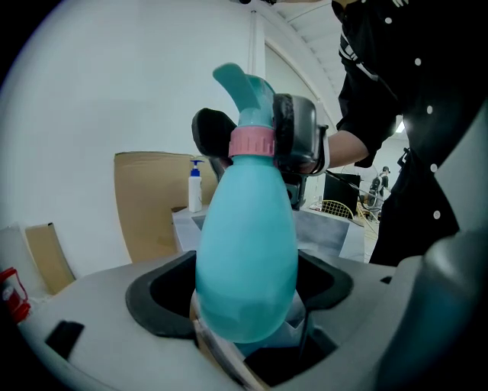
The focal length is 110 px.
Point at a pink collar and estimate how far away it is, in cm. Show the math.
Pixel: (252, 143)
Endpoints: (229, 142), (274, 142)
Span in the image = 274 - 229 = 45 px
Actual span ≈ 2.6 cm
Depth = focal length × actual span / span in the image = 110 × 2.6 / 45 = 6.4 cm
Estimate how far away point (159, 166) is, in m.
0.35
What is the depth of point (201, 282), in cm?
5.5
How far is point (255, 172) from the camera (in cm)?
6.0
